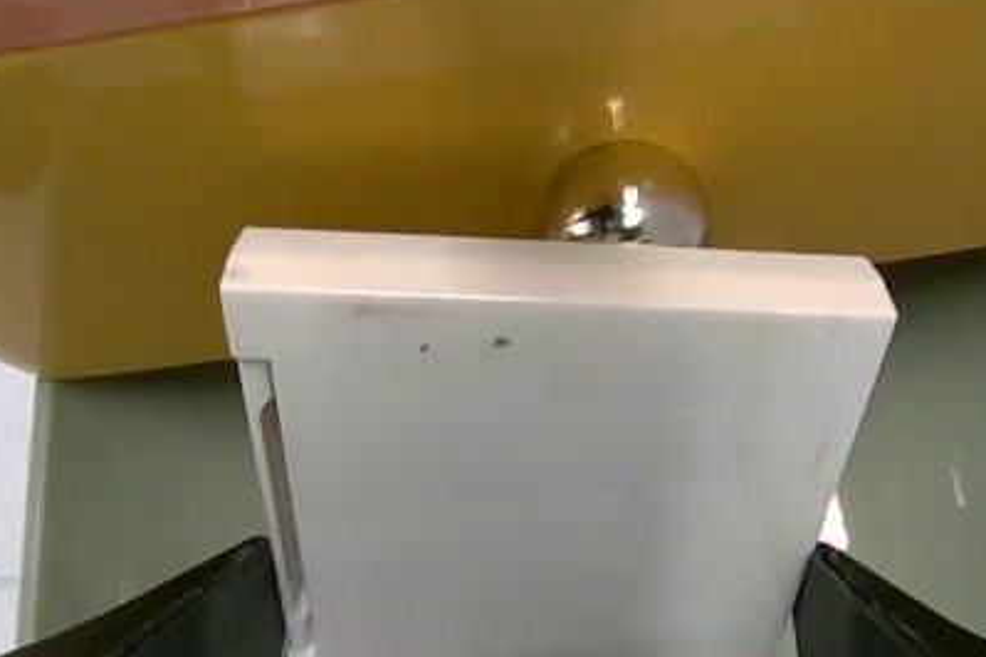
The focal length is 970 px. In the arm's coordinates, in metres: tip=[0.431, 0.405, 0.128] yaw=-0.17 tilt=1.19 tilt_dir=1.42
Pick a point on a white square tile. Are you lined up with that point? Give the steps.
White square tile: at (559, 468)
Spot straight below the gripper: (538, 564)
Gap right in the image ≈ 0.005 m
Gap up in the image ≈ 0.006 m
Image right, in the arm's axes = (cos(yaw), sin(yaw)) = (cos(-0.17), sin(-0.17)) = (0.986, -0.169)
Image up, in the arm's axes = (-sin(yaw), cos(yaw)) = (0.169, 0.986)
Move = gap right × image right + gap up × image up = 0.005 × (0.986, -0.169) + 0.006 × (0.169, 0.986) = (0.006, 0.005) m
Target = tip + move = (0.431, 0.405) + (0.006, 0.005) = (0.437, 0.410) m
Length of the move = √(0.006² + 0.005²) = 0.008 m
Lined up (within 0.02 m)? 0.008 < 0.02, so yes
